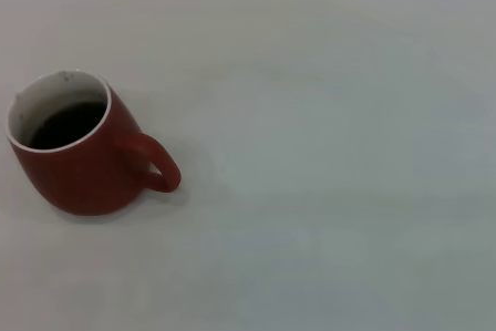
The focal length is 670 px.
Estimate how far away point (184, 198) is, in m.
0.579
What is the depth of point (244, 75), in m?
0.644
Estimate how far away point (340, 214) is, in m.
0.567
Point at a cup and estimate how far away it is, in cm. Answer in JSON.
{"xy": [82, 163], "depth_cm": 51.1}
